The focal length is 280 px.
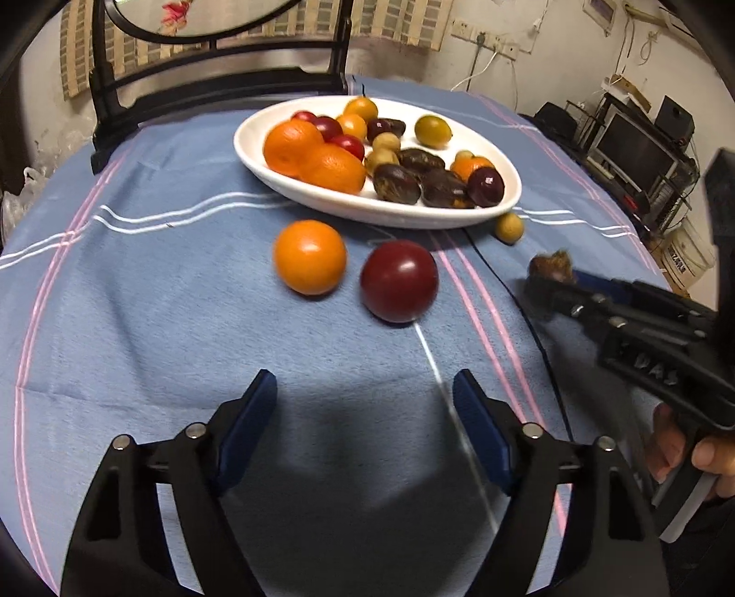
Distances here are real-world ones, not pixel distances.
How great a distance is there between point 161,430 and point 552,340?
22.4cm

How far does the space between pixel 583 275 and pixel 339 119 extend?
0.779 feet

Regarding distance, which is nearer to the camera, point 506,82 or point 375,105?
point 375,105

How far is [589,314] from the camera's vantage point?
0.101 m

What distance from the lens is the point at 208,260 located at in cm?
15.2

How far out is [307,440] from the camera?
107 millimetres

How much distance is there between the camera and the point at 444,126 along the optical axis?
25.1cm

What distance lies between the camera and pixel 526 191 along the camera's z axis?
264mm

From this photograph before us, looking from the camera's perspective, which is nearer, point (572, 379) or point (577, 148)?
point (572, 379)

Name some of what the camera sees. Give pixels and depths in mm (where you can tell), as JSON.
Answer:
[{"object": "striped blue tablecloth", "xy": [138, 299], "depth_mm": 128}, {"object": "small yellow fruit", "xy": [509, 228], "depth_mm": 192}, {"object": "monitor", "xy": [639, 152]}, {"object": "dark brown water chestnut", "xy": [551, 267]}, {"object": "dark red plum", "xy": [398, 281], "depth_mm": 125}, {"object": "dark wooden chair", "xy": [207, 78]}]

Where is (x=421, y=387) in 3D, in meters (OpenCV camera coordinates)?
(0.027, 0.041, 0.129)

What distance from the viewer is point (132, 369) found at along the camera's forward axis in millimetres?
102

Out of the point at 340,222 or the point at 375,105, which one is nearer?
the point at 340,222

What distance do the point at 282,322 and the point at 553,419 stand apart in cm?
16.0

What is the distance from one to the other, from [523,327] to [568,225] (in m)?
0.179

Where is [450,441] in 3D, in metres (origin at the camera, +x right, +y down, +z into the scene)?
(0.040, 0.064, 0.114)

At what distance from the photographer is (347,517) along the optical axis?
0.090 meters

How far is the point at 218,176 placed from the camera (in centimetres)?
20.3
